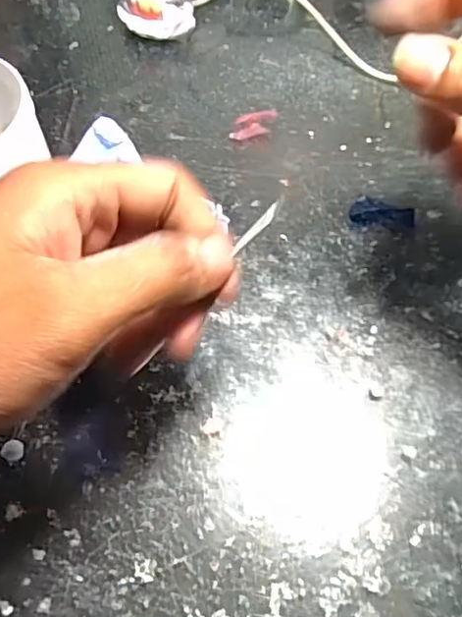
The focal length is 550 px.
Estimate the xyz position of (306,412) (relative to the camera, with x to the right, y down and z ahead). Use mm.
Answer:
(34, 47, 251)

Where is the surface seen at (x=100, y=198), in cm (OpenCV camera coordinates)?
(-4.0, -3.4, 17.0)

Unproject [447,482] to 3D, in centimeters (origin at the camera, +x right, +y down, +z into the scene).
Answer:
(9.0, 7.3, 23.4)

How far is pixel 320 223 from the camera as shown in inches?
11.96

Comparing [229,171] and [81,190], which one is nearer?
[81,190]

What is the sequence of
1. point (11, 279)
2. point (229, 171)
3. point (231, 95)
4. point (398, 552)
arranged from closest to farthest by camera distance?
point (11, 279) < point (398, 552) < point (229, 171) < point (231, 95)

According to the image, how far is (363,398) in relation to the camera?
0.833 ft

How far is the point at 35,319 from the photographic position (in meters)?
0.139

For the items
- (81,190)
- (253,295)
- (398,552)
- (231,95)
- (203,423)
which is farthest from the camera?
(231,95)

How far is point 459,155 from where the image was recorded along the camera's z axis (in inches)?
8.08

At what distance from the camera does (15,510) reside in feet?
0.761

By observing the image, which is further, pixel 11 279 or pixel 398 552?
pixel 398 552

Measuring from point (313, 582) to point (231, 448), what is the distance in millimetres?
61

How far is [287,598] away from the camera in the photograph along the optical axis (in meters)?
0.214

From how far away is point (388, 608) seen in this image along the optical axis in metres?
0.212

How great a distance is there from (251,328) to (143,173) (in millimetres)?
113

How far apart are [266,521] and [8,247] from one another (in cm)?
15.1

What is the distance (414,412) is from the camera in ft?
0.818

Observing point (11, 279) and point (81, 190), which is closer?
point (11, 279)

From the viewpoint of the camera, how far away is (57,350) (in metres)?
0.140

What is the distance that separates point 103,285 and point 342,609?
15.6 centimetres

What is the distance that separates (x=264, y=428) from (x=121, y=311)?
11.9cm

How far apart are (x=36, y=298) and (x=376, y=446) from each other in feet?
0.537
